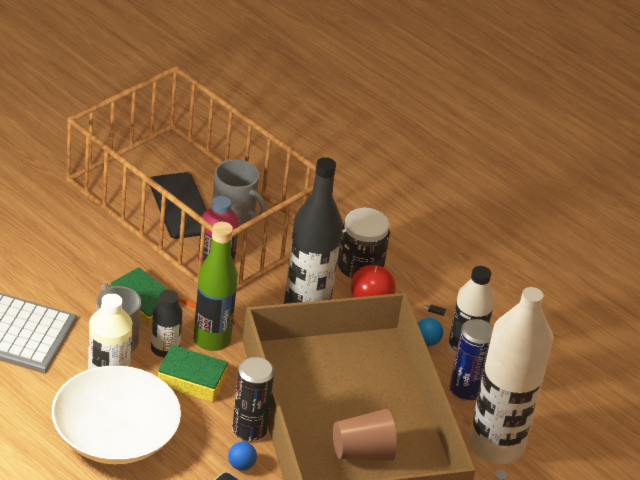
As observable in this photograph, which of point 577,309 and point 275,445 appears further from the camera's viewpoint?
point 577,309

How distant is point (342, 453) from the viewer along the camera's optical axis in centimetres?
283.8

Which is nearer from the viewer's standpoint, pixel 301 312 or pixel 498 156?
pixel 301 312

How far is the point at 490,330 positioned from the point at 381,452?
0.261m

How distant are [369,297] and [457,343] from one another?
0.158 metres

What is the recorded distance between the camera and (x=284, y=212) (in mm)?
3292

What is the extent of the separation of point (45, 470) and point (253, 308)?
0.423 meters

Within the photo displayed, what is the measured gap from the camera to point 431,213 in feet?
10.957

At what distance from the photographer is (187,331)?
10.032 ft

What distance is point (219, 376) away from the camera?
9.647ft

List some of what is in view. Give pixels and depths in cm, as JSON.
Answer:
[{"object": "cup", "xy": [366, 437], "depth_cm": 283.5}, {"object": "bowl", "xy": [116, 414], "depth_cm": 290.1}]

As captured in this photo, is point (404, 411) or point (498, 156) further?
point (498, 156)

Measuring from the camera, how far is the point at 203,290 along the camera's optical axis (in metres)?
2.956

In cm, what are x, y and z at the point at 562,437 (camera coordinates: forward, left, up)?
(296.9, -37.4, -30.5)

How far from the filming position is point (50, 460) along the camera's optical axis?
111.22 inches

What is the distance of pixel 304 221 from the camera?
298.0cm

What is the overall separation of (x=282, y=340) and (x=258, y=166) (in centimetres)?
43.9

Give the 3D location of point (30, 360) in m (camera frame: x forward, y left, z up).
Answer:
(2.954, 0.444, -0.185)
